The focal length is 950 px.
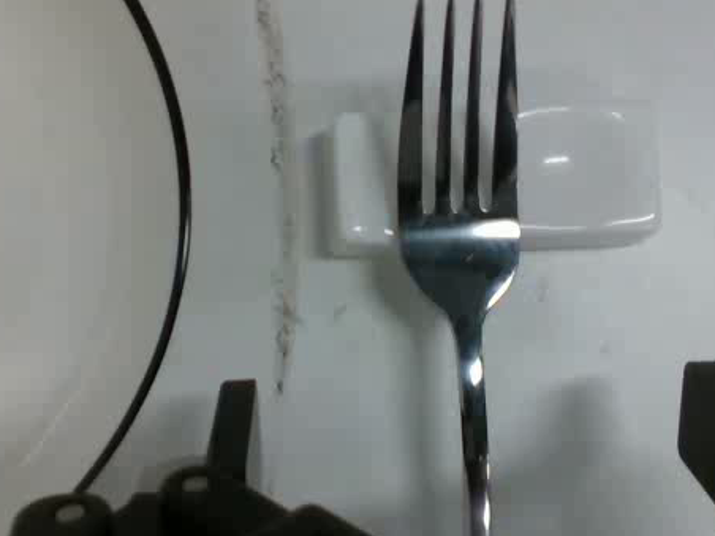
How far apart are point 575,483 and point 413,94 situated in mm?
102

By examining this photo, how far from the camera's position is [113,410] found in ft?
0.67

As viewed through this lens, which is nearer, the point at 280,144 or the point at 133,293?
the point at 133,293

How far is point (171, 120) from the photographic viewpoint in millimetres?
210

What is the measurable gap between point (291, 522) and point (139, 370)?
9.9 centimetres

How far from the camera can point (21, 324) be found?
0.22 m

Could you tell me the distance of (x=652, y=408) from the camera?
0.24 meters

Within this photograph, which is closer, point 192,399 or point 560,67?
point 192,399

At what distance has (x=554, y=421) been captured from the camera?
9.40 inches

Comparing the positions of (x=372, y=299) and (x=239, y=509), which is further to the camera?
(x=372, y=299)

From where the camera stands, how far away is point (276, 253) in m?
0.23

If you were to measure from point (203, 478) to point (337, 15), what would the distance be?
0.471 ft

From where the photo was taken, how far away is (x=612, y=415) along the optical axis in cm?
24.0

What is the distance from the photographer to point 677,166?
0.816 feet

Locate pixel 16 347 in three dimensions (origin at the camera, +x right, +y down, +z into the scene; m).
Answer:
(-0.079, 0.018, 0.218)

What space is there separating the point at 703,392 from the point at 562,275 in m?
0.07

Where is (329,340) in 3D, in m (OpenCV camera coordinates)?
(-0.007, 0.018, 0.234)
